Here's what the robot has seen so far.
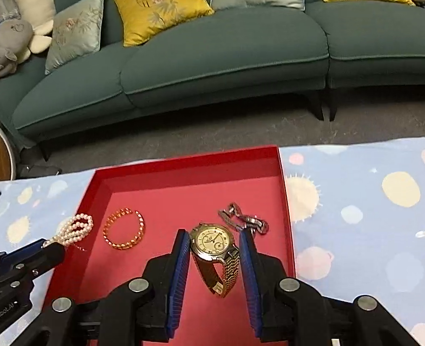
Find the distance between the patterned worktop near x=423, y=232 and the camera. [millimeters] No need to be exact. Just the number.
198
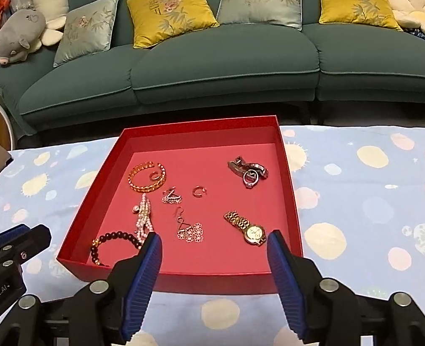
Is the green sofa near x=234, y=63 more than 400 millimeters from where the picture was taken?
Yes.
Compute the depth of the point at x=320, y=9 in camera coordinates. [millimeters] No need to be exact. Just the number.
1021
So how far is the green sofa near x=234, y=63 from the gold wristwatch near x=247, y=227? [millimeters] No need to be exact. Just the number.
712
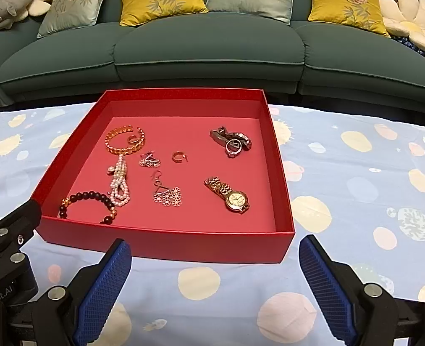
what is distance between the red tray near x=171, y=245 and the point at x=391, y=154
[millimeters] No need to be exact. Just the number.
335
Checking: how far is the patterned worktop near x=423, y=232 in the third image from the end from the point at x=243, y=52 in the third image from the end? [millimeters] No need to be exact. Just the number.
686
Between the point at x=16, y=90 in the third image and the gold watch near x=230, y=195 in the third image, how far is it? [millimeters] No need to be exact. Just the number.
1243
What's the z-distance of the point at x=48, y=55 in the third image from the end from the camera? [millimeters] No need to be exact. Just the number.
1143
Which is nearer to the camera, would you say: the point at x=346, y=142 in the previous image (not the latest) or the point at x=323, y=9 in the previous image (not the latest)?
point at x=346, y=142 in the previous image (not the latest)
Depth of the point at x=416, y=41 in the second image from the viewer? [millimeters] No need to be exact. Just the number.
745
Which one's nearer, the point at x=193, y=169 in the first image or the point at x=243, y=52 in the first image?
point at x=193, y=169 in the first image
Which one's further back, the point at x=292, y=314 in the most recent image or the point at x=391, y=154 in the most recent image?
point at x=391, y=154 in the most recent image
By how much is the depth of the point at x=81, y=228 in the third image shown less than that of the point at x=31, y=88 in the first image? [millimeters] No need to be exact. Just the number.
897
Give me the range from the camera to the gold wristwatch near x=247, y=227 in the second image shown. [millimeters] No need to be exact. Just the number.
274
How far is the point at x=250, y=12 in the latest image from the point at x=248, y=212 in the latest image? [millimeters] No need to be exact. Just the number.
1117
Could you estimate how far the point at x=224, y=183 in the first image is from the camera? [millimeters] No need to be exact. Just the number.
317
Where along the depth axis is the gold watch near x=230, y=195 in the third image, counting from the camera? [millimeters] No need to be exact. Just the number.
261
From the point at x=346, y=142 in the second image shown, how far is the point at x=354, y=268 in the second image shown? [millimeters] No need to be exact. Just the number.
212
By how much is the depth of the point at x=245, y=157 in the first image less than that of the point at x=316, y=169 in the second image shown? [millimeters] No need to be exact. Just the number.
44
